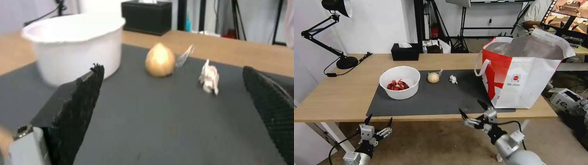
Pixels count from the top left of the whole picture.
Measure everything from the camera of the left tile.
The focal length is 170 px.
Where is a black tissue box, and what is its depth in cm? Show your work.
Position in the image: (146, 16)
Endpoints: (121, 15), (171, 19)
Size in pixels = sqrt((171 - 121)^2 + (19 - 15)^2) = 50 px
Real size ≈ 23.7 cm
Depth = focal length * real size / size in pixels = 170 * 23.7 / 50 = 80.6 cm
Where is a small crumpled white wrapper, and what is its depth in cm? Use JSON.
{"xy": [209, 77], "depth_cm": 36.8}
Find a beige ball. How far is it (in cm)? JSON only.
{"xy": [159, 60], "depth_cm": 41.4}
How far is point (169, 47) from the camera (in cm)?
62.5
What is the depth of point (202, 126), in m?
0.29
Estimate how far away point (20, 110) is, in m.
0.32
